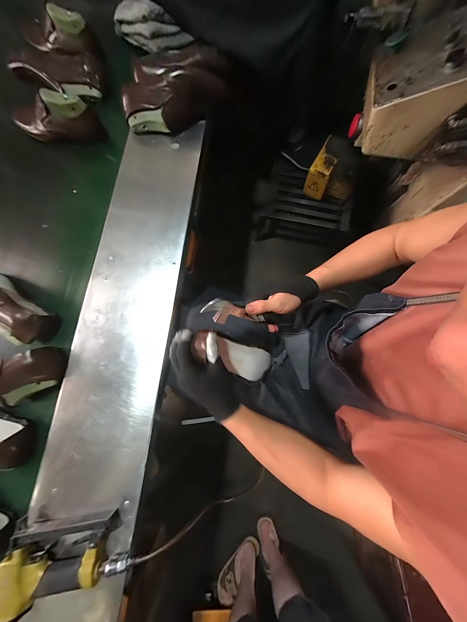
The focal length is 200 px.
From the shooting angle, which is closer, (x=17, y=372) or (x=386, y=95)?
(x=17, y=372)

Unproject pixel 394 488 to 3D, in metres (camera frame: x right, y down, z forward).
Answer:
(0.172, 0.190, 0.214)

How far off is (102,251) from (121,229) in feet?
0.270

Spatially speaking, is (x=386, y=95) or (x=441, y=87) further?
(x=386, y=95)

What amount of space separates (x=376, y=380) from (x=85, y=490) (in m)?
0.580

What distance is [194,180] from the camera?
0.585m

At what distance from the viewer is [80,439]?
42.9cm

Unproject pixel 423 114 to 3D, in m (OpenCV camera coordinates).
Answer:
(0.498, -0.516, 0.525)

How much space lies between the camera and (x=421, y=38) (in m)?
0.522

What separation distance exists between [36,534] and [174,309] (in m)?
0.499

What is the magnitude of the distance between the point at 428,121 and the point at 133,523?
120.3cm

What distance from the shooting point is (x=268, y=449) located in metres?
0.324

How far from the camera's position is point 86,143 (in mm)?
651

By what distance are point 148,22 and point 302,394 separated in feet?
3.770

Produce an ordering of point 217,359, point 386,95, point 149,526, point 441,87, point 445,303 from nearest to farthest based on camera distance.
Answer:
point 445,303 → point 217,359 → point 441,87 → point 386,95 → point 149,526

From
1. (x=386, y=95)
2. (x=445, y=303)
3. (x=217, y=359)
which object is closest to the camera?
(x=445, y=303)

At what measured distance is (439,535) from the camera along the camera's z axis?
172mm

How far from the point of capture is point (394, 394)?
9.43 inches

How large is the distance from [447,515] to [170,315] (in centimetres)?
49.5

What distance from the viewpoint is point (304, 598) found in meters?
0.642

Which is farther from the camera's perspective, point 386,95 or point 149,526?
point 149,526

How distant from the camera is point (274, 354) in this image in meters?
0.530

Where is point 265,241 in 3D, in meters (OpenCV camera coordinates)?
(0.205, -0.454, 1.305)
